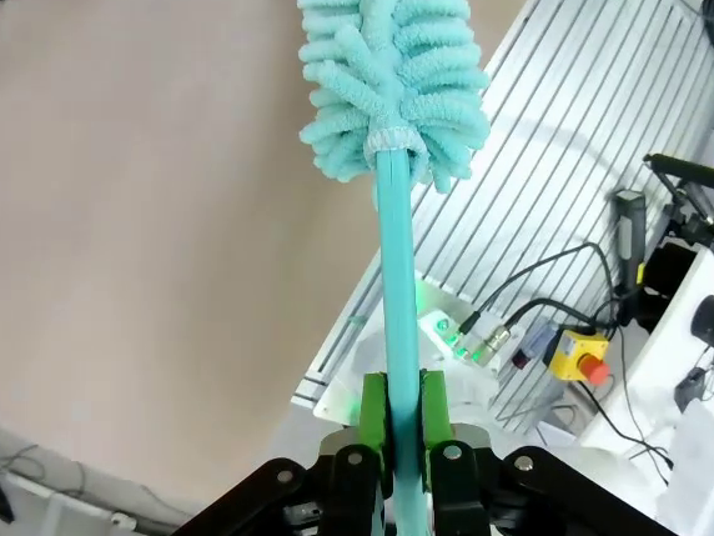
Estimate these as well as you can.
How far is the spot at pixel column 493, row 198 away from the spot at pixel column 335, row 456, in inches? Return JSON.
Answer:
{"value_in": 20.2}
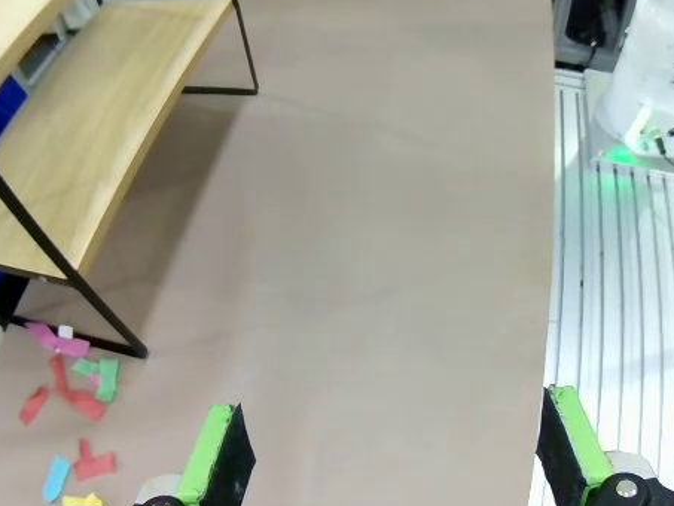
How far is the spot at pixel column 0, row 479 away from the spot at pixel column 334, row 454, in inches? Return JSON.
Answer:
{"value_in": 14.3}
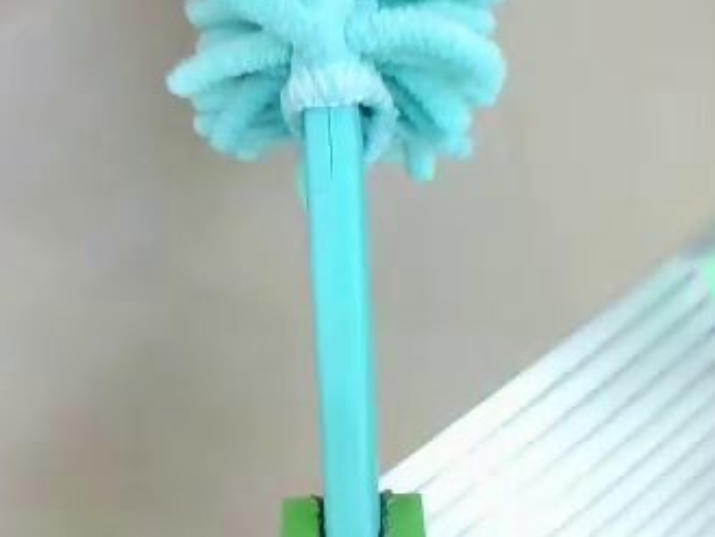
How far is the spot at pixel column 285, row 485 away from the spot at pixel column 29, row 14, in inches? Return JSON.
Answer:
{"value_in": 11.4}
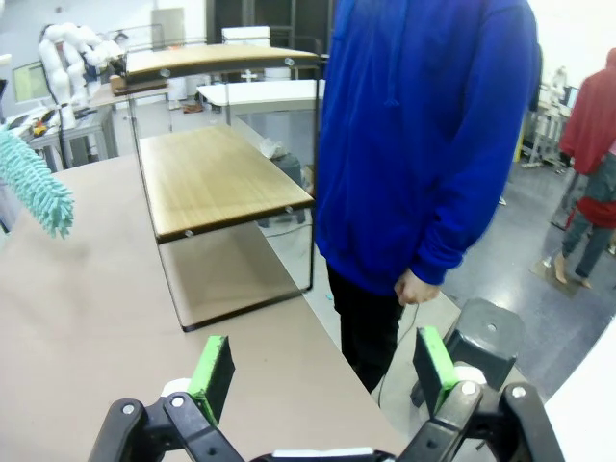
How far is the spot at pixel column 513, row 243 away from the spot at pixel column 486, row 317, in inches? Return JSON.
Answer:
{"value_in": 54.5}
